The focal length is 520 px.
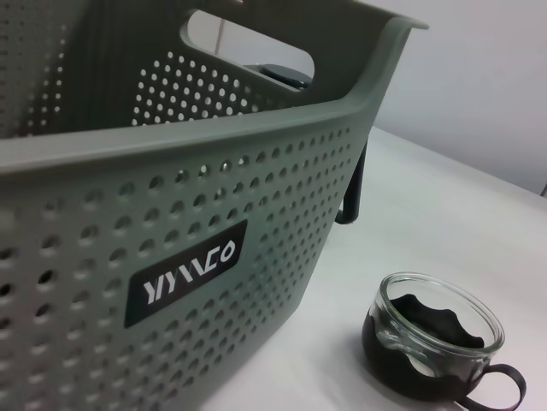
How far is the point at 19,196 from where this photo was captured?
11.0 centimetres

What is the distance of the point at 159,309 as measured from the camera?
0.17 meters

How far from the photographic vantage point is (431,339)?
0.28 meters

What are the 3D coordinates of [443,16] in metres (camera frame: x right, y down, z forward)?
(0.272, -0.299, 0.818)

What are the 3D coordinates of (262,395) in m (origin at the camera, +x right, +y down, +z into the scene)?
(-0.003, 0.099, 0.277)

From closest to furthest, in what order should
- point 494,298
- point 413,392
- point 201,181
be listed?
point 201,181
point 413,392
point 494,298

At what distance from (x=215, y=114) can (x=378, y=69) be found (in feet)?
0.57

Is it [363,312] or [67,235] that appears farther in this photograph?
[363,312]

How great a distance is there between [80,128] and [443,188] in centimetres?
46.4

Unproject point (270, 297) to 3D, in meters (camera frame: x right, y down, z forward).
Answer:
(0.001, 0.045, 0.263)

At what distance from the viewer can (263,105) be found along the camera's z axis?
0.36 meters

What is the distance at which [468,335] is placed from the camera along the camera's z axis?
0.33 metres

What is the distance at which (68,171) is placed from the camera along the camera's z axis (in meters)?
0.11

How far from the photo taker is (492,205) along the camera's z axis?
67.6cm

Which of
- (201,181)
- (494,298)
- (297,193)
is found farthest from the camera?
(494,298)

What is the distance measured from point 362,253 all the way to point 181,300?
11.60 inches

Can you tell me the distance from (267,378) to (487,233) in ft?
1.27

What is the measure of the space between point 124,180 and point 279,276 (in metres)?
0.14

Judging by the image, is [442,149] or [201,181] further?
[442,149]

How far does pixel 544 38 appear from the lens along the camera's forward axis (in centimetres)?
76.2

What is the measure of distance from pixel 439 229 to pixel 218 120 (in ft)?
1.48

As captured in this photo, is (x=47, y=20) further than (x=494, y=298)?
No

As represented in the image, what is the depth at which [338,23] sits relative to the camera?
31.6cm
